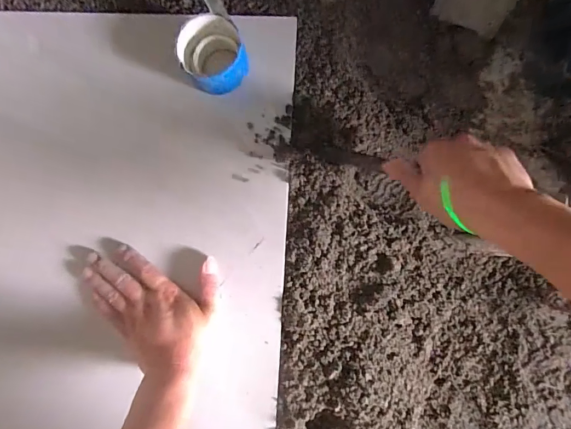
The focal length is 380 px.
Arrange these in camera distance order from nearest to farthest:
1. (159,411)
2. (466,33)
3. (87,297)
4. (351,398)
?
(159,411) < (351,398) < (87,297) < (466,33)

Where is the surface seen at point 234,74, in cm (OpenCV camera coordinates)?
(-5.6, -15.5, 43.1)

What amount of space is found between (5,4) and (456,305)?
689mm

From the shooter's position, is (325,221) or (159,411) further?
(325,221)

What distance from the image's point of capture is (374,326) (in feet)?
1.400

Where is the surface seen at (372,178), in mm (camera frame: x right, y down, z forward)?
(112, -45, 480)

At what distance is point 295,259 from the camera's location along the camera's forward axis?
0.435 metres

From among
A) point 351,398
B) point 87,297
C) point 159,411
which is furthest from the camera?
point 87,297

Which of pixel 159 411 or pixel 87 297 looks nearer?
pixel 159 411

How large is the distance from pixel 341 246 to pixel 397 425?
0.223 metres

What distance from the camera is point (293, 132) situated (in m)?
0.451

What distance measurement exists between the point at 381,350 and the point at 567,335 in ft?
0.809

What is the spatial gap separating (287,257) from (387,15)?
0.339m

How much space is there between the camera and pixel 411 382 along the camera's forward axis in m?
0.430

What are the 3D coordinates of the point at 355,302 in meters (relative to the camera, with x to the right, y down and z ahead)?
(0.081, 0.101, 0.428)

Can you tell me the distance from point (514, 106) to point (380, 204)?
0.723ft

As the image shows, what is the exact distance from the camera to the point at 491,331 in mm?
463

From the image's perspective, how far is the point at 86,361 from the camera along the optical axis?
1.489 metres

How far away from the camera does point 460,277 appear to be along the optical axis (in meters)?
0.466

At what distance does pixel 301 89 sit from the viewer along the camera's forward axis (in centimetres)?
45.6

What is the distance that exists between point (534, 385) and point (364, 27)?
0.499 metres

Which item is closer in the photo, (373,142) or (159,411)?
(159,411)

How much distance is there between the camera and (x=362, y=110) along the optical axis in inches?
17.98
